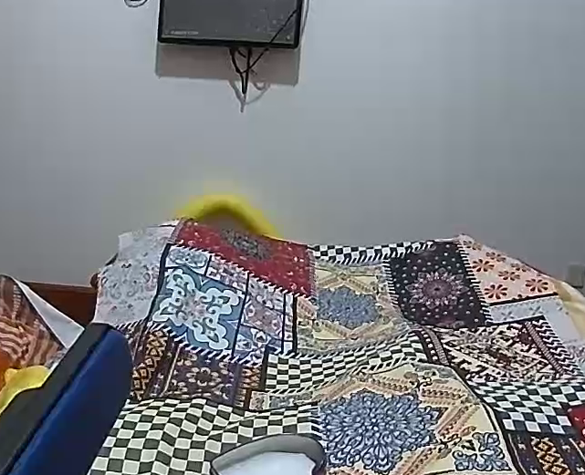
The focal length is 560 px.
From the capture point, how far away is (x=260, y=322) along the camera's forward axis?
79.8cm

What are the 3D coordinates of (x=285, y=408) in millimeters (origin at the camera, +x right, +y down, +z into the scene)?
(-11, 191, 606)

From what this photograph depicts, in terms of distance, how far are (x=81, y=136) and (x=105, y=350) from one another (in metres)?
1.625

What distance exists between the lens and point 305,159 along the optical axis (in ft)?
5.413

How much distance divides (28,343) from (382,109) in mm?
1156

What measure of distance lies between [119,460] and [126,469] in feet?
0.037

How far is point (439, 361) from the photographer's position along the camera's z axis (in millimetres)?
675

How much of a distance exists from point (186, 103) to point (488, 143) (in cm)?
93.2

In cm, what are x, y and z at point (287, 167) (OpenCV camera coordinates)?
(-1.4, -20.7, 165.5)

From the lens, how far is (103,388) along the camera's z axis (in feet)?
0.361

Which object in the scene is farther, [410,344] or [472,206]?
[472,206]

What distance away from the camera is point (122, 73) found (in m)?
1.540

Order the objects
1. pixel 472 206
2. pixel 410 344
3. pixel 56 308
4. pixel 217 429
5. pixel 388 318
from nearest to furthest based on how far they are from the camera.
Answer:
1. pixel 217 429
2. pixel 410 344
3. pixel 388 318
4. pixel 56 308
5. pixel 472 206

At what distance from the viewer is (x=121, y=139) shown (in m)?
1.601

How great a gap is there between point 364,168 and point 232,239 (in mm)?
770

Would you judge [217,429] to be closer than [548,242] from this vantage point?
Yes

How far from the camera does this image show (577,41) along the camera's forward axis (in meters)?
1.566

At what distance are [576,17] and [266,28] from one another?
1.001 m

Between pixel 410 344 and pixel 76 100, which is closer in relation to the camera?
pixel 410 344

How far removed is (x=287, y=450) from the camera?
0.488 meters

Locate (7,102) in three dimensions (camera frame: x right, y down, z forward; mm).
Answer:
(-891, -384, 1539)

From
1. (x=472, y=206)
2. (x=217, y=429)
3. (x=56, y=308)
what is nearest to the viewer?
(x=217, y=429)

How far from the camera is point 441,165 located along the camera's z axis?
1.677 m
